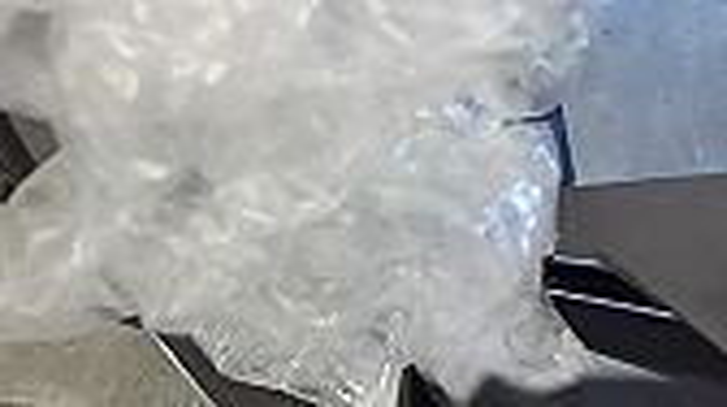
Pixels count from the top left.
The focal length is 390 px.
* **the point at 698,84 vs the point at 41,370 depth delta:** 55.4 cm.
